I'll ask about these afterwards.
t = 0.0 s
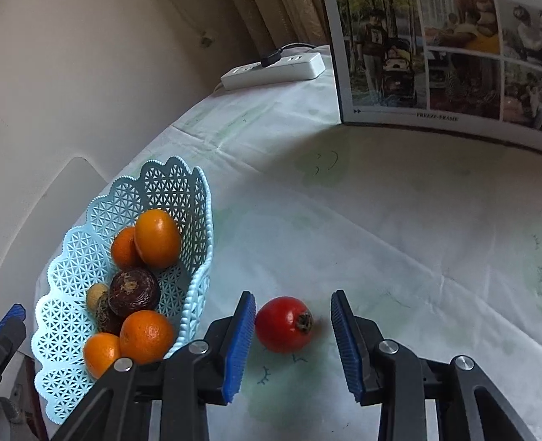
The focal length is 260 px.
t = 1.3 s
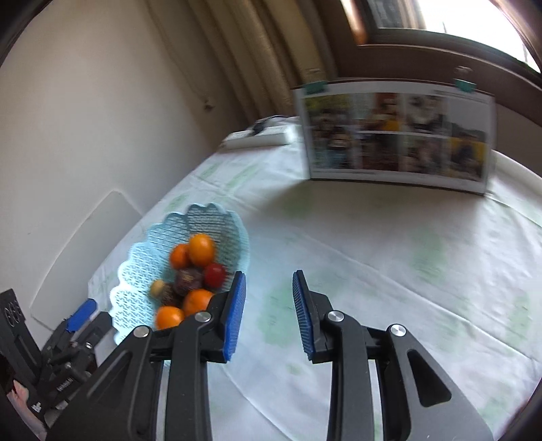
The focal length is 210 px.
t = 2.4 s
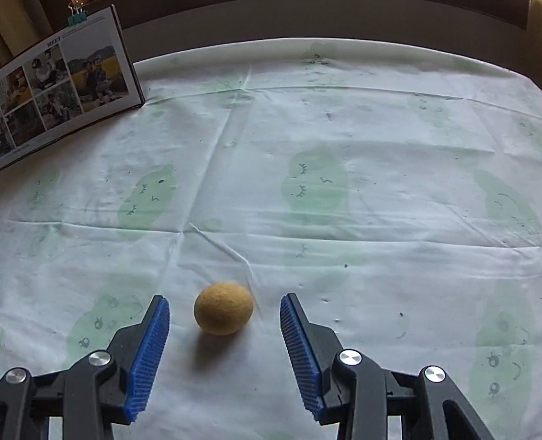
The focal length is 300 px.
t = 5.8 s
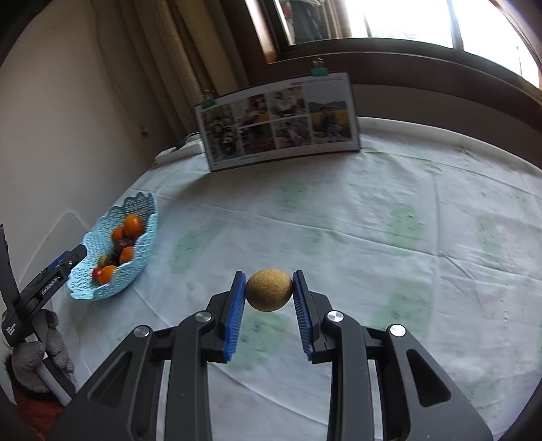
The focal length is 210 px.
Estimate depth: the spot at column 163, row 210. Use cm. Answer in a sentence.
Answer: Its depth is about 35.6 centimetres.
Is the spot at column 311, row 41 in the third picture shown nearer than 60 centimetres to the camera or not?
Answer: Yes.
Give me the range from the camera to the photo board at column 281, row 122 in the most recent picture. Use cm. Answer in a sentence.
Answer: The photo board at column 281, row 122 in the most recent picture sits about 33.1 centimetres away.
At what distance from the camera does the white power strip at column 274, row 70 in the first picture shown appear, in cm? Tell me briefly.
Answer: About 34.4 centimetres.
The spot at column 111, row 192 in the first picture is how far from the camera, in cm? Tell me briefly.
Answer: Close to 21.5 centimetres.
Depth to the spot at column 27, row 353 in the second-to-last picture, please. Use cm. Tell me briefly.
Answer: Roughly 12.8 centimetres from the viewpoint.
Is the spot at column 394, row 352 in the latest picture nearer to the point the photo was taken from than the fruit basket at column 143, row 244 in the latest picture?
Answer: Yes.
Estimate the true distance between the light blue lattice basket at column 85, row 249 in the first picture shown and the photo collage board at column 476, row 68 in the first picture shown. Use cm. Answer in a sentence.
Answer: I get 38.2 centimetres.
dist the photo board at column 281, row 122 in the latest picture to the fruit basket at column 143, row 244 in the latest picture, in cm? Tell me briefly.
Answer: Close to 28.9 centimetres.
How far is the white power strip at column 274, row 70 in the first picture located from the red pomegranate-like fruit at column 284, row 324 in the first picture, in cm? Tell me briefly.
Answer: 35.9 centimetres
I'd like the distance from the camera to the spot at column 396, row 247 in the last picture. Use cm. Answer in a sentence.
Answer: The depth is 18.3 centimetres.
